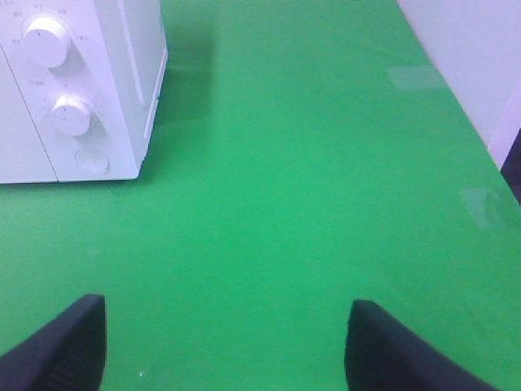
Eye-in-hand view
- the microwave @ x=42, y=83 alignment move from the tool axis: 0.17 m left; 0.02 m up
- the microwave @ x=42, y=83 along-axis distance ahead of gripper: 0.35 m
